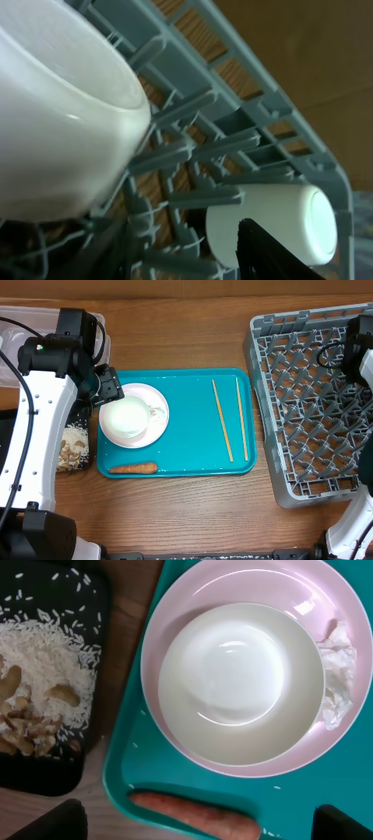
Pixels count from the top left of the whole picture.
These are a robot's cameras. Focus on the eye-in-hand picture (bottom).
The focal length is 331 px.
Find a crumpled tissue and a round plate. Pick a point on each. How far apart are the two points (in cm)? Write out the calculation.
Crumpled tissue: pixel (337, 679), depth ≈ 26.5 cm
Round plate: pixel (185, 598), depth ≈ 25.3 cm
Difference across the image ≈ 13.6 cm
Depth difference = 26.5 - 25.3 = 1.2 cm
Distance = sqrt(difference across the image^2 + depth difference^2) = sqrt(13.6^2 + 1.2^2) = 13.7 cm
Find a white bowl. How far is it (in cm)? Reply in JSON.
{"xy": [241, 684], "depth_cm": 28.0}
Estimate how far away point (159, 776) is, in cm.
30.4
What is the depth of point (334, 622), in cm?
26.6
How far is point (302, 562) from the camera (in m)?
0.249
